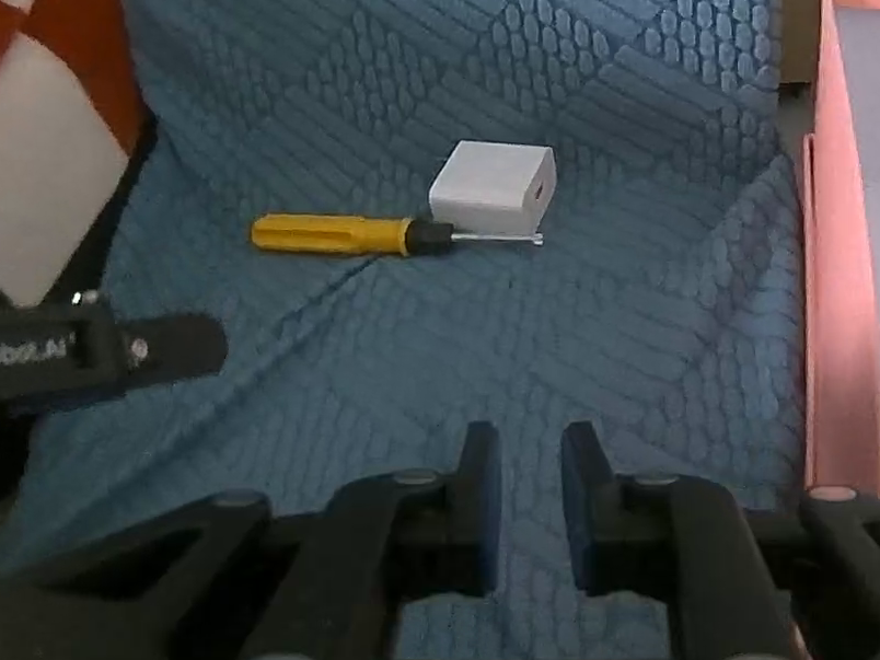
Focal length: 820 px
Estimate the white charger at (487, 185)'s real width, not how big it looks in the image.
~59 mm
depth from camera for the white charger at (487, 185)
~390 mm
